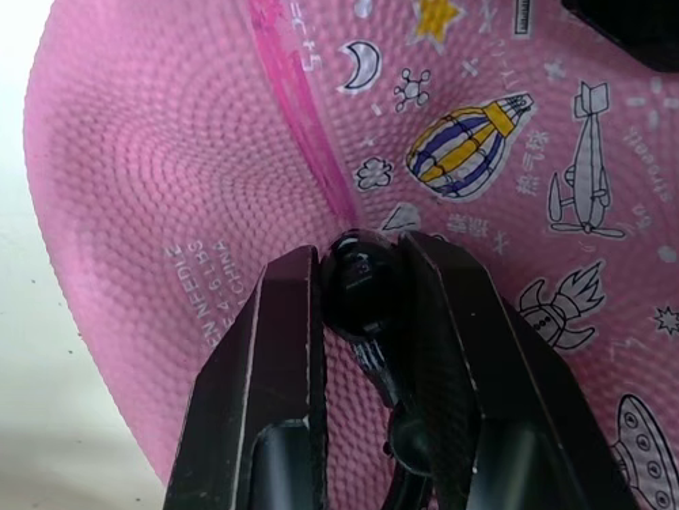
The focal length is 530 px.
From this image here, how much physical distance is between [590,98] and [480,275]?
0.03 m

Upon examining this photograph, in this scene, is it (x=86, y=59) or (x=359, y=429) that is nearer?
(x=86, y=59)

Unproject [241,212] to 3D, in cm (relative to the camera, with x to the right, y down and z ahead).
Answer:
(-1.8, -0.8, 9.7)

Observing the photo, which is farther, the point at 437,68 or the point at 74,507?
the point at 74,507

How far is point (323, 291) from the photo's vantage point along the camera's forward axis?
9.1cm

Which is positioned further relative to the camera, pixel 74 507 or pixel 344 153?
pixel 74 507

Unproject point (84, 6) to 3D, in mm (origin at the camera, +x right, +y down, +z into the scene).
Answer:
(-40, -39, 79)

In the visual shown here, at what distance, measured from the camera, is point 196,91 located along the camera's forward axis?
8.2cm

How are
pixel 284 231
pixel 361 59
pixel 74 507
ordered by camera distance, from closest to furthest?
1. pixel 361 59
2. pixel 284 231
3. pixel 74 507

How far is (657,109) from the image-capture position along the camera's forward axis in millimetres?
75

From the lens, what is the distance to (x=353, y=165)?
0.309ft

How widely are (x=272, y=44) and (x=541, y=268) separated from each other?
0.06 m

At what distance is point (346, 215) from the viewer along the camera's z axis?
0.334ft

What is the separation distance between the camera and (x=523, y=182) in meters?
0.09

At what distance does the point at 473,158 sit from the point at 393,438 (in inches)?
1.98

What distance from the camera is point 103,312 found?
0.09 m

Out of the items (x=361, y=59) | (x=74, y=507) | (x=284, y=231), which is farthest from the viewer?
(x=74, y=507)

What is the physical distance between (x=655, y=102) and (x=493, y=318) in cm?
3.8

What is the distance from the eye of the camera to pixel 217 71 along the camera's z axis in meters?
0.08

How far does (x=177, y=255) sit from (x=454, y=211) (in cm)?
5.1

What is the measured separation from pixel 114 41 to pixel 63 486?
129mm

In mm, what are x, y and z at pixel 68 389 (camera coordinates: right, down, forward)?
(-72, 36, 139)

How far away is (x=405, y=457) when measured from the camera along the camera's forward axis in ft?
0.31
